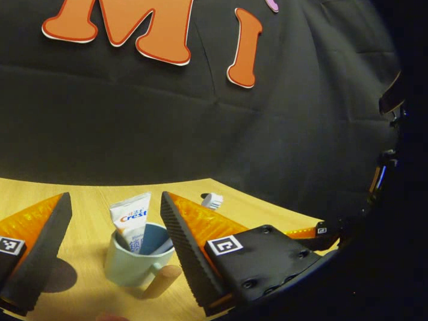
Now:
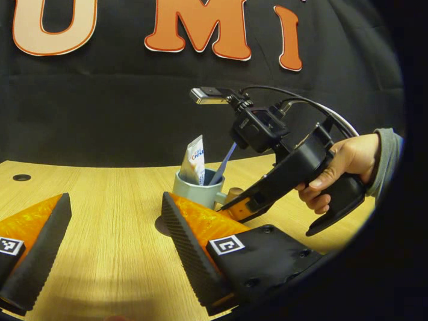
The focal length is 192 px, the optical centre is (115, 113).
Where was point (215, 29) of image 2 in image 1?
[145, 19]
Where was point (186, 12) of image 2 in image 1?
out of view
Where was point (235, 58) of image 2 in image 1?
[166, 61]
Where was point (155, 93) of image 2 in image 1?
[43, 93]
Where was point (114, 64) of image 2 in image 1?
out of view
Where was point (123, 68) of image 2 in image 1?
[9, 57]
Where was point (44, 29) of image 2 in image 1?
out of view
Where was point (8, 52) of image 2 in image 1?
out of view
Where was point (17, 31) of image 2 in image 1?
out of view
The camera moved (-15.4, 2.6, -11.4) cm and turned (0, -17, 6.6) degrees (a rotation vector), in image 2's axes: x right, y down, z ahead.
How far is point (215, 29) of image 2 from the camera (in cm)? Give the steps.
Same point in image 1: (145, 19)
Lens distortion: too large to triangulate
Depth by eye ≈ 49.6 cm
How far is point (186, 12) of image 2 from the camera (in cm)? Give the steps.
Same point in image 1: out of view, so can't triangulate
Depth by eye ≈ 48.6 cm
